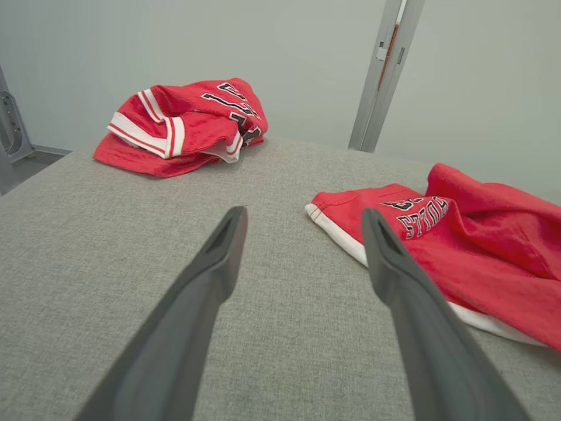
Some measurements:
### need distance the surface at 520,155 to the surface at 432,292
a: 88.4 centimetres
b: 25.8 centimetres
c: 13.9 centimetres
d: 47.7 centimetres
a

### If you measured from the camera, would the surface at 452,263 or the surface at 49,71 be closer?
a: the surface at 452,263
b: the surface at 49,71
a

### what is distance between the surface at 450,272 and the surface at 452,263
1.0 centimetres.

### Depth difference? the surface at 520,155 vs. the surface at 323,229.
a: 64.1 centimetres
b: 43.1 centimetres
b

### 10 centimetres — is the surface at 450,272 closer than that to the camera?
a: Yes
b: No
b

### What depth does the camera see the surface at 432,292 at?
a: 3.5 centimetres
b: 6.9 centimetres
b

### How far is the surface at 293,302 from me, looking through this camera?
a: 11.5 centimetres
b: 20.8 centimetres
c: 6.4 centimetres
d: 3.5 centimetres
b

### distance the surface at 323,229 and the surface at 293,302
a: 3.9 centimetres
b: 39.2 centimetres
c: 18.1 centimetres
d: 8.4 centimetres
d

